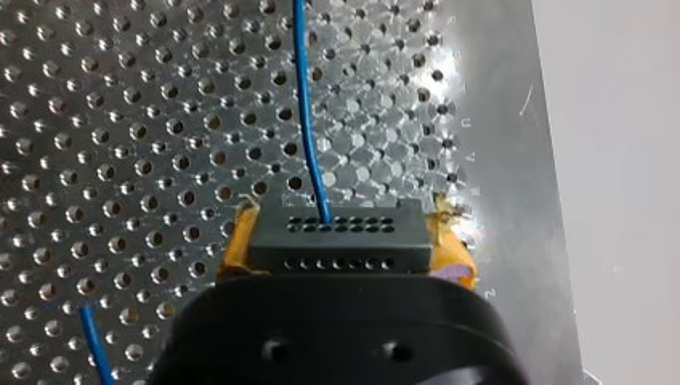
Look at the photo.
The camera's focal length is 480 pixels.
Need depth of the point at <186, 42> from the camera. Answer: The estimated depth of the point at <186, 42> from the camera is 10.5 in.
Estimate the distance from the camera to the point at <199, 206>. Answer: The depth at the point at <199, 206> is 10.5 in.
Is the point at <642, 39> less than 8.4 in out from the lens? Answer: No.
